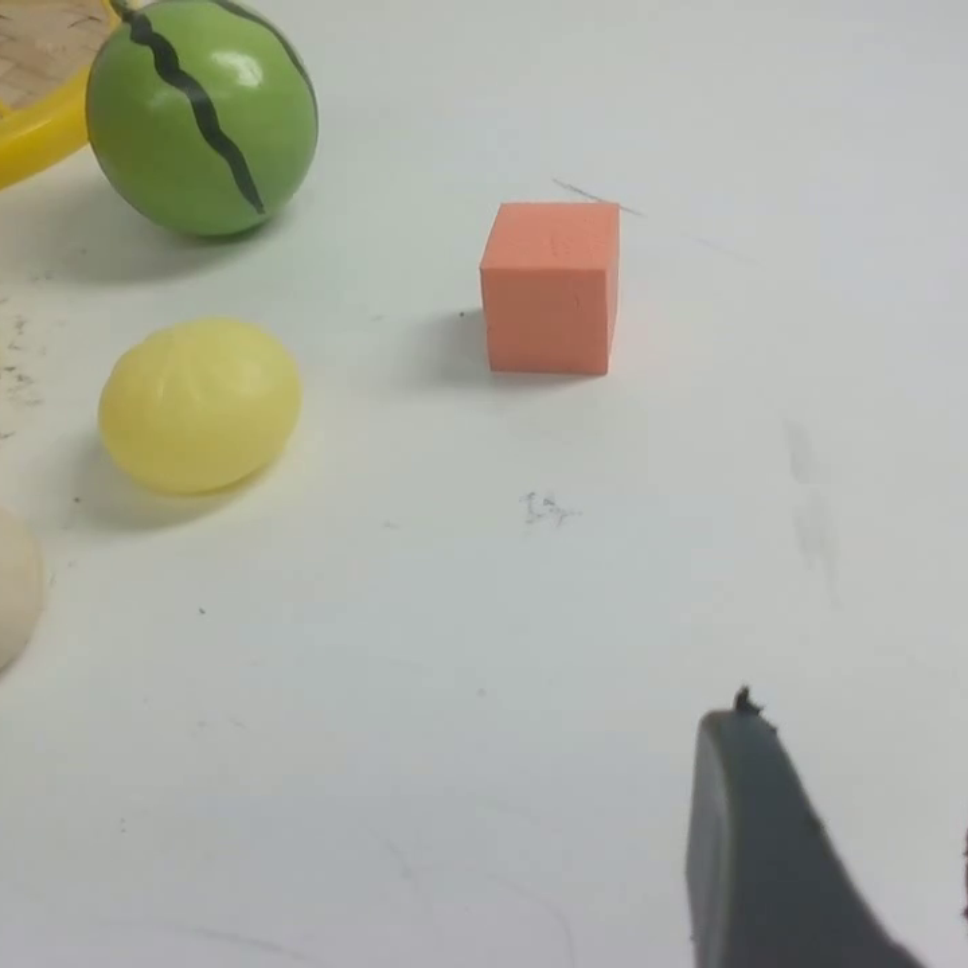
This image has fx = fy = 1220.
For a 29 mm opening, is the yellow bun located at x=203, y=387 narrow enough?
nope
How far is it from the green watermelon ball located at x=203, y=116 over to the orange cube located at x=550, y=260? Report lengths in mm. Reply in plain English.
Just about 122 mm.
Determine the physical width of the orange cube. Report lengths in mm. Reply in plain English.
roughly 35 mm
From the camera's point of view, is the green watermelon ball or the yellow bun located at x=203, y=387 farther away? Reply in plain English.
The green watermelon ball is the more distant one.
